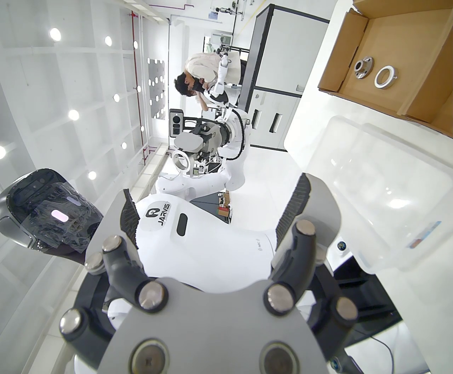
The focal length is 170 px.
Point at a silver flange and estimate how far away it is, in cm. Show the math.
Location: (362, 68)
Edge pixels: (355, 72), (373, 63)
Size in the image = sqrt((373 - 355)^2 + (72 - 63)^2) = 20 px
Real size ≈ 4.5 cm
Depth = focal length * real size / size in the image = 170 * 4.5 / 20 = 38.2 cm
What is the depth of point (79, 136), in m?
3.758
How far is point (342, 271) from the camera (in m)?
0.817
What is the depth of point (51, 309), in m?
3.319
